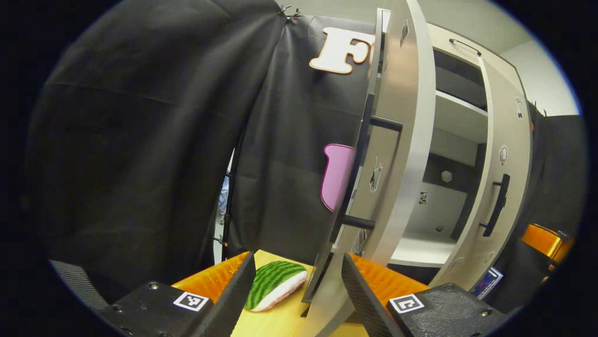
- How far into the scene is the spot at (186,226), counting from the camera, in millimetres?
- 518 millimetres, roughly.
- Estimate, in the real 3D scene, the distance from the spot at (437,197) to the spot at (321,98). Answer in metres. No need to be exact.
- Somewhere around 0.61 metres.
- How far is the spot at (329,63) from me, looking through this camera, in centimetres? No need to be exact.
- About 67 centimetres.
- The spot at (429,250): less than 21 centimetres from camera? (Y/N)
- N
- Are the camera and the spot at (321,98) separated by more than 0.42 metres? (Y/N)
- Y
